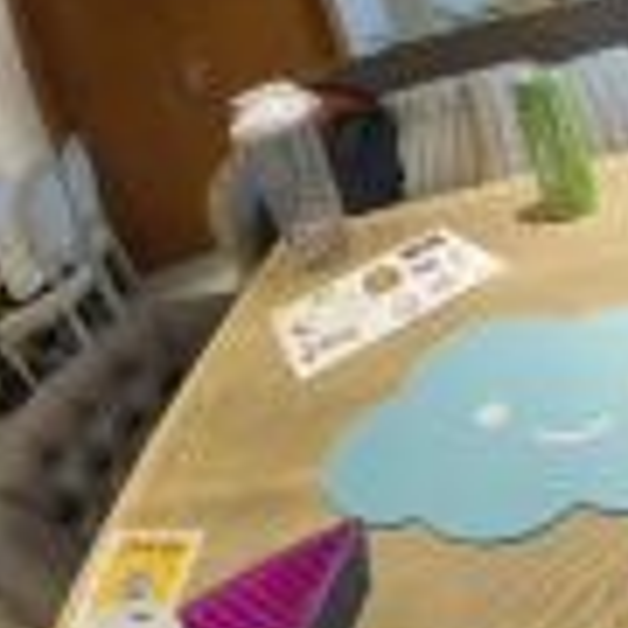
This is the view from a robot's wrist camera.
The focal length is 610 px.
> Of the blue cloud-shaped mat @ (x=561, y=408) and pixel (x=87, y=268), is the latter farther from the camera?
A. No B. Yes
B
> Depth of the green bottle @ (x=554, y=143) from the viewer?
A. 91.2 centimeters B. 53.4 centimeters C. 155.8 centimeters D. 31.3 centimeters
B
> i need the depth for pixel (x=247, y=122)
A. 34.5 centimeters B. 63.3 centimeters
B
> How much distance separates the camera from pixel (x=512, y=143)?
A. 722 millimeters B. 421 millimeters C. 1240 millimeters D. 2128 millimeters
C
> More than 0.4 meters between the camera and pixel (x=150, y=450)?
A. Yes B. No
A
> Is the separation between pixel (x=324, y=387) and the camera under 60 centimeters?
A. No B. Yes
B
